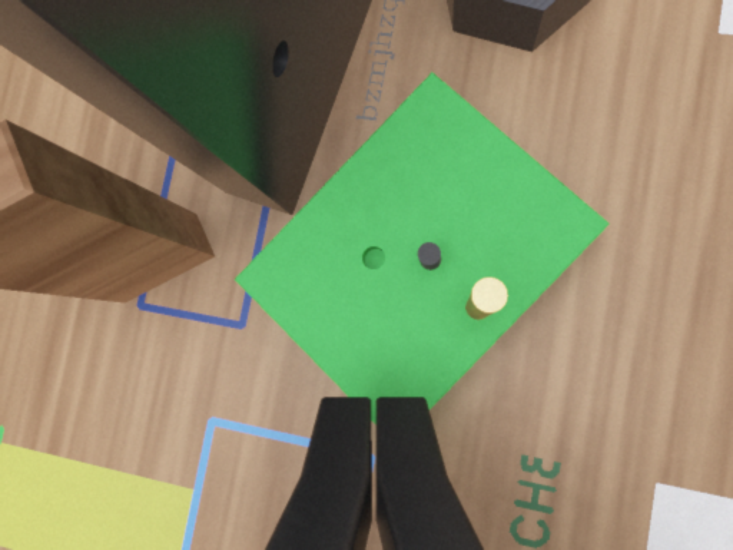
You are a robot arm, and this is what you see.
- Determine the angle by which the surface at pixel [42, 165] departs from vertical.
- 0°.
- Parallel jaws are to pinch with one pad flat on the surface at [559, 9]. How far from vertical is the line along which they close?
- 90°.
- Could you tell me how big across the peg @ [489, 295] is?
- 0.6 centimetres.
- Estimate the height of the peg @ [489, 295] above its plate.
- 3.8 centimetres.
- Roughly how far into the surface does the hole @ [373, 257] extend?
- 0.5 centimetres.
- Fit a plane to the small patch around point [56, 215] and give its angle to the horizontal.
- 90°.
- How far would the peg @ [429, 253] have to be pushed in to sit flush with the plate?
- 1.0 centimetres.
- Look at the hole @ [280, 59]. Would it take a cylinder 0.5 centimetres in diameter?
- Yes.
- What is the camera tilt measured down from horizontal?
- 80°.
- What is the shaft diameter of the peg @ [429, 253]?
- 0.5 centimetres.
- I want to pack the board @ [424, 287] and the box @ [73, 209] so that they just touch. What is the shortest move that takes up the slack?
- 1.4 centimetres.
